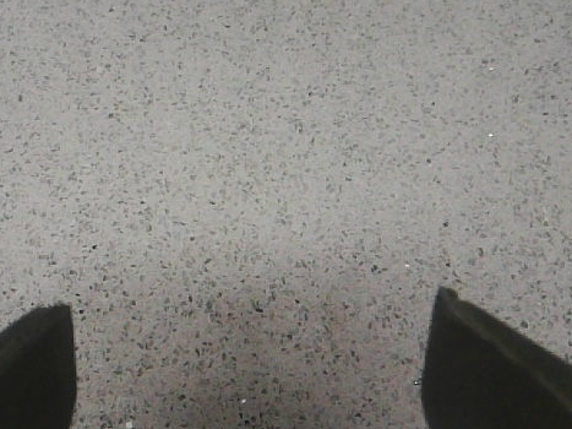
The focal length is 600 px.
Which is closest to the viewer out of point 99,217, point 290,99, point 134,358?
point 134,358

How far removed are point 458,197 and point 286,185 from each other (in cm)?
8.3

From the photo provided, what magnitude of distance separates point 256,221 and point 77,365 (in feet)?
0.336

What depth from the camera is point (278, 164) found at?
0.297 m

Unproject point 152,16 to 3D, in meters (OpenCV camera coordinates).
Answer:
(-0.073, -0.108, 0.324)

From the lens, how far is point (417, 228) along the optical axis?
288 mm

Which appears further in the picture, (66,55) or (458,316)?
(66,55)

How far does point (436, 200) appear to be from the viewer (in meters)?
0.293

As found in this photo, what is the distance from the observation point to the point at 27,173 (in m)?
0.290

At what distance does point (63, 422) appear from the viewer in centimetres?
10.0

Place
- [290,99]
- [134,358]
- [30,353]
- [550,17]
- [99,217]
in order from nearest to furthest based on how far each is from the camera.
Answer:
[30,353] → [134,358] → [99,217] → [290,99] → [550,17]

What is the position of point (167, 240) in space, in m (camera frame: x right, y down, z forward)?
(-0.056, 0.012, 0.281)

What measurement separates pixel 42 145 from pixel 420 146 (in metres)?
0.189

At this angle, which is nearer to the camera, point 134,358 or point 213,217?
point 134,358

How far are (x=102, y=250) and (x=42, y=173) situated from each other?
0.052 m

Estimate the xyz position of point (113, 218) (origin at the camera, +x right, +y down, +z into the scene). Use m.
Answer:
(-0.083, 0.002, 0.284)

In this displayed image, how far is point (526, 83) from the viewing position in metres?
0.317

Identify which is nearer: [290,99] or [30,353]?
[30,353]

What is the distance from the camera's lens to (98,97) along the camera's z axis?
306 mm

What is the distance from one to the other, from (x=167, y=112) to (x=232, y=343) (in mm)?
122

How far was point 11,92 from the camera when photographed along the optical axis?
0.305 m

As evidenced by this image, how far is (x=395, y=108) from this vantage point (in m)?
0.309

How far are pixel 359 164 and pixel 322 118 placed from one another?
3.1 cm
